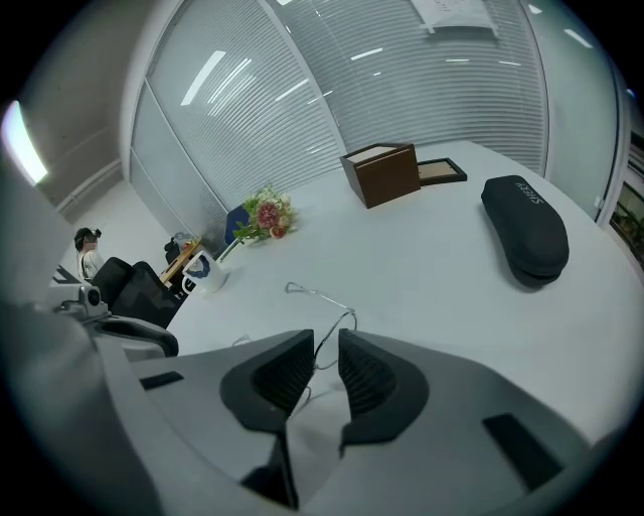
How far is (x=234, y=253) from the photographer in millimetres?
472

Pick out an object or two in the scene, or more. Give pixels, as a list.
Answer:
- glasses (319, 297)

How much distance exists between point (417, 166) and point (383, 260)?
8.52 inches

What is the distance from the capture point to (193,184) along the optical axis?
3.514 ft

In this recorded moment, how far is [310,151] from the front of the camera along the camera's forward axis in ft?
2.25

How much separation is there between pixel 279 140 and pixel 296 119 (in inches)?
5.83

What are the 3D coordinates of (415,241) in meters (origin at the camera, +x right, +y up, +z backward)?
(0.122, 0.020, -0.191)

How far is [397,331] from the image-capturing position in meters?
0.12

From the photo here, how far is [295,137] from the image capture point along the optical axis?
0.65m

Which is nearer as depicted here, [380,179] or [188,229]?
[380,179]

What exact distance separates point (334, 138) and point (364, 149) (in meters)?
0.33

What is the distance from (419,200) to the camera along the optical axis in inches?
10.06

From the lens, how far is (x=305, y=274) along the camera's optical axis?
240 mm

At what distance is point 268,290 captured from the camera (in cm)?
24.9

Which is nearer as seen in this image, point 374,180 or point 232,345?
point 232,345

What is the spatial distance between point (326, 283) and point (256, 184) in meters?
0.99

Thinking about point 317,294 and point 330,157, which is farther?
point 330,157

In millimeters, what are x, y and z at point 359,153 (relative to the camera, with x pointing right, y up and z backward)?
(97, 295, -387)
